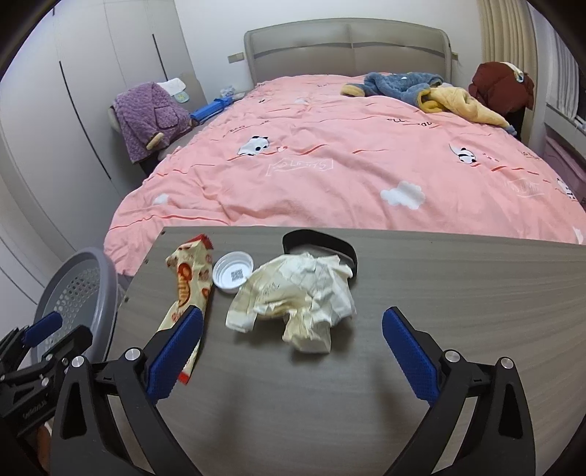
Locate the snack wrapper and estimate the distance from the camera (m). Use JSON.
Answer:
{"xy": [190, 278], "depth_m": 0.174}

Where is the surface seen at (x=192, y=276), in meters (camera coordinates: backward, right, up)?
(-0.175, -0.085, -0.027)

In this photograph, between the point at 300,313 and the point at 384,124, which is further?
the point at 384,124

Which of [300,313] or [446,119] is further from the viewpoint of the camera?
[446,119]

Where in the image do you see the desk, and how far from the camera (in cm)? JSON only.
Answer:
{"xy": [440, 293], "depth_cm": 15.9}

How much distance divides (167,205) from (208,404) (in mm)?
460

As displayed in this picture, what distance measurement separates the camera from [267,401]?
0.430 ft

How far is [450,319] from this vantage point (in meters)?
0.142

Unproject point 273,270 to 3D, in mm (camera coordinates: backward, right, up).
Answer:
(-156, -14, -17)

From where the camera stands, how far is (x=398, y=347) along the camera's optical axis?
0.087 m

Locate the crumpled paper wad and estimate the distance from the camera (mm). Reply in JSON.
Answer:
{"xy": [293, 300], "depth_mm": 140}

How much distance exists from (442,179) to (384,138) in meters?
0.199

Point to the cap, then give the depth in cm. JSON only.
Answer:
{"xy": [233, 272], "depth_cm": 20.9}

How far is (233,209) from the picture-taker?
419 millimetres

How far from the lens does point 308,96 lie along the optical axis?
0.965 metres

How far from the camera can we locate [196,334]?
9.7cm

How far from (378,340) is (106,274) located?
30.8 cm

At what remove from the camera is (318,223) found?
35.7 centimetres

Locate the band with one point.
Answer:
(322, 238)

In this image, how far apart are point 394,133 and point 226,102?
1471 millimetres

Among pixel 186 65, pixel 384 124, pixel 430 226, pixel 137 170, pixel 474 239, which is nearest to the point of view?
pixel 474 239

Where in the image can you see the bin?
(73, 286)

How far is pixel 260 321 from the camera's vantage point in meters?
0.174
